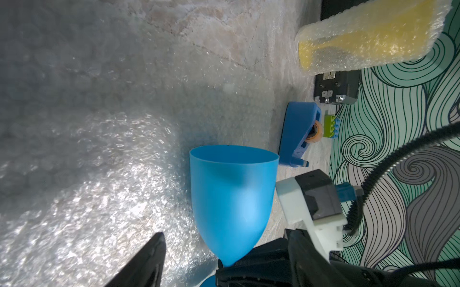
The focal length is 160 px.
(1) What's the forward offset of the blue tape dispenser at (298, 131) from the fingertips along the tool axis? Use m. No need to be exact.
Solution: 0.20m or so.
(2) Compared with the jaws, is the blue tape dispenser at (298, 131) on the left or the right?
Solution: The blue tape dispenser at (298, 131)? right.
